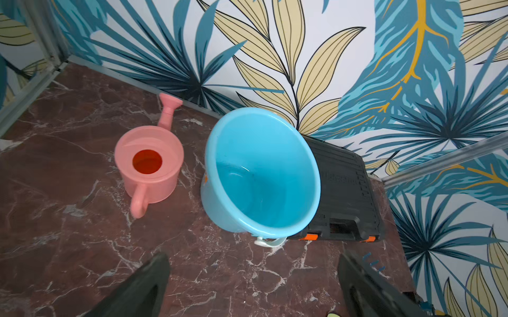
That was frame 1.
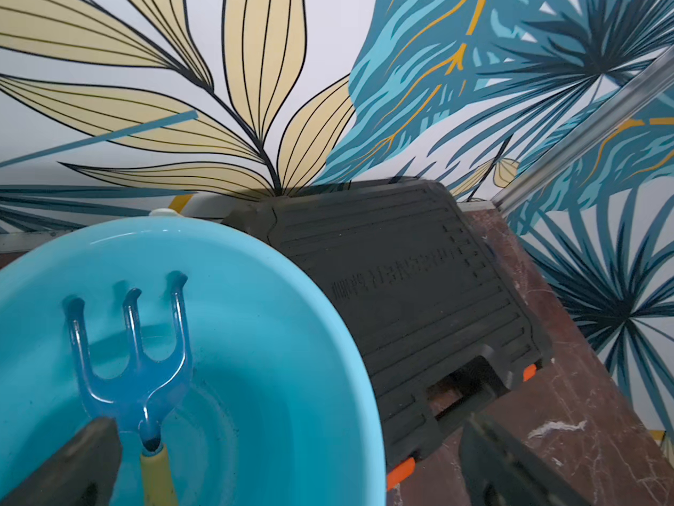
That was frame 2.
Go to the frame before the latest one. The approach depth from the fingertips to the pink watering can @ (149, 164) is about 19.2cm.
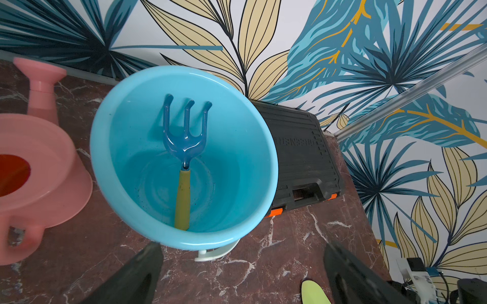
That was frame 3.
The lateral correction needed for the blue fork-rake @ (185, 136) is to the left.
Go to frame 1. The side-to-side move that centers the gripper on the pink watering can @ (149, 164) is 16.9cm left.
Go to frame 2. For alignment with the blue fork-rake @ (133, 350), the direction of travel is left.
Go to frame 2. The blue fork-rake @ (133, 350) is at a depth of 23.8cm.
